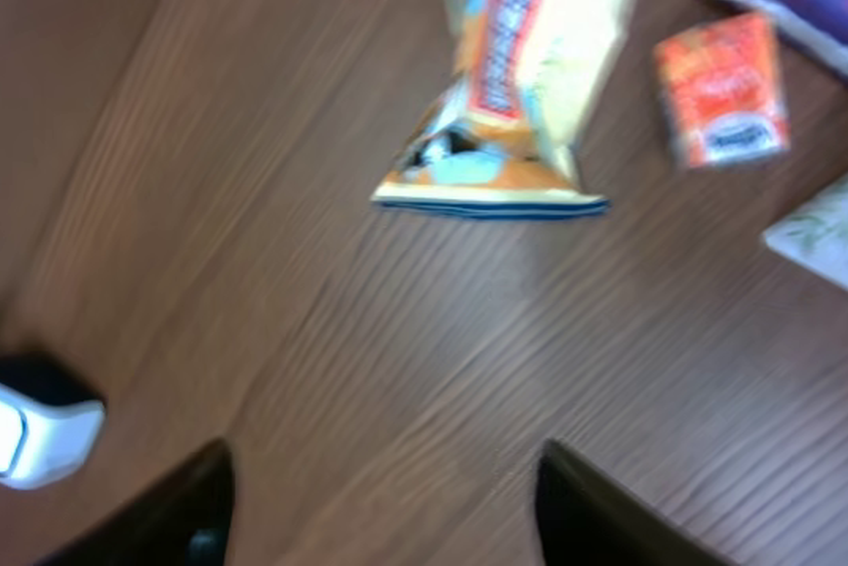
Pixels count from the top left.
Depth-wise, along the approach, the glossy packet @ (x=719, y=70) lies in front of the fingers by 23.6 cm.
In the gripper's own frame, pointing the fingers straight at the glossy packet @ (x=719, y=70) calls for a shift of 18.7 cm to the right and 6.0 cm up.
